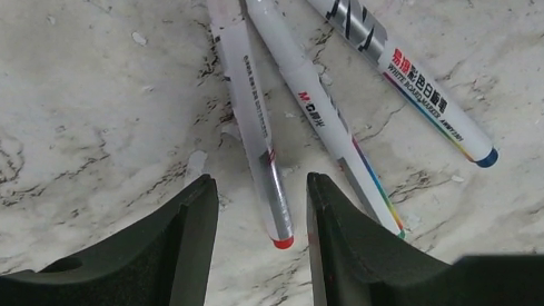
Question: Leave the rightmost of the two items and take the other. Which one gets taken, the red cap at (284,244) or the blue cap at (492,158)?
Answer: The red cap

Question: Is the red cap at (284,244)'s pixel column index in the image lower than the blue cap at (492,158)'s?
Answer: Yes

